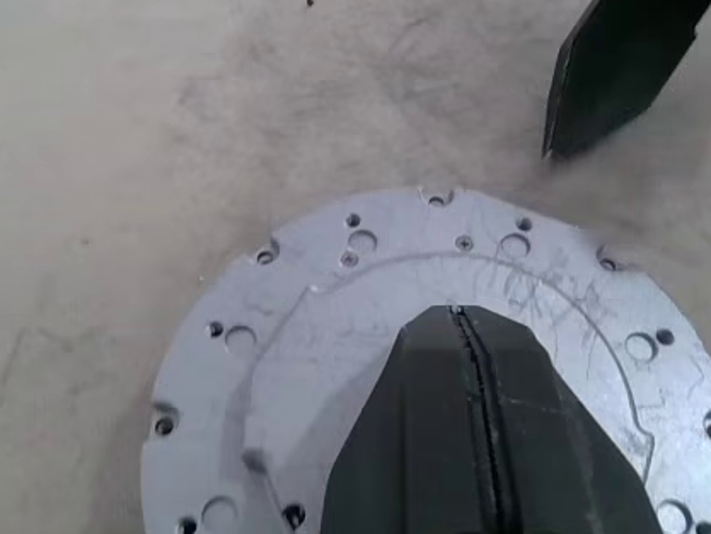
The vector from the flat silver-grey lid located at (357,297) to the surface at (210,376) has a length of 3 cm.
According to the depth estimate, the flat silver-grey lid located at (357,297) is 12 cm from the camera.
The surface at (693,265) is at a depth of 15 cm.
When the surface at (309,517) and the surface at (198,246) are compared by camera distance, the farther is the surface at (198,246).
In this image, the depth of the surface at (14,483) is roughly 13 cm.
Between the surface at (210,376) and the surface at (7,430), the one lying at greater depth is the surface at (7,430).
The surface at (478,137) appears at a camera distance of 17 cm.
